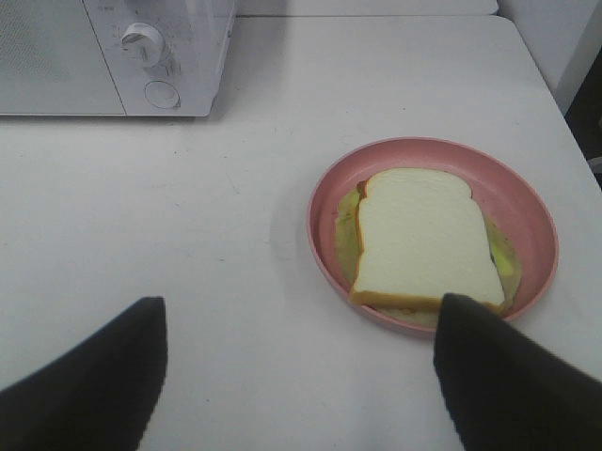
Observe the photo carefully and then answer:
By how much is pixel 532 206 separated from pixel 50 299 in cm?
41.9

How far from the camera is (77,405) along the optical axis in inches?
2.91

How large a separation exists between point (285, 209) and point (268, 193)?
0.093 ft

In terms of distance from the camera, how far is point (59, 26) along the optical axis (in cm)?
44.3

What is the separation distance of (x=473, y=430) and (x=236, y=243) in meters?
0.34

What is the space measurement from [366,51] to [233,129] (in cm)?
22.4

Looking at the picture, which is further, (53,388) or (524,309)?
(524,309)

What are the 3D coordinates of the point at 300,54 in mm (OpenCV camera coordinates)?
(-1, -203, 627)

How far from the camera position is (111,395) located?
8.8 centimetres

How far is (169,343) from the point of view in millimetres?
365

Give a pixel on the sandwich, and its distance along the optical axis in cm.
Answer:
(423, 239), 36.6 cm

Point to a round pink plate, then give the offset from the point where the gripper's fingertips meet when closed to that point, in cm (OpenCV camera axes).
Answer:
(531, 201), offset (20.3, -3.6, 29.7)

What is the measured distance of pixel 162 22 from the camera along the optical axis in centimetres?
43.6

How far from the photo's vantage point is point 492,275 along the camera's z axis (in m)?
0.35

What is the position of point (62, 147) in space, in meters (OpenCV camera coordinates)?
(-0.260, -0.065, 0.517)

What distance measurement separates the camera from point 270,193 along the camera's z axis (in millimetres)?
465

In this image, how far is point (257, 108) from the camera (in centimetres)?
55.5

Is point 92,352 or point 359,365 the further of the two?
point 359,365

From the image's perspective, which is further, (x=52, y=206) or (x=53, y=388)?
(x=52, y=206)
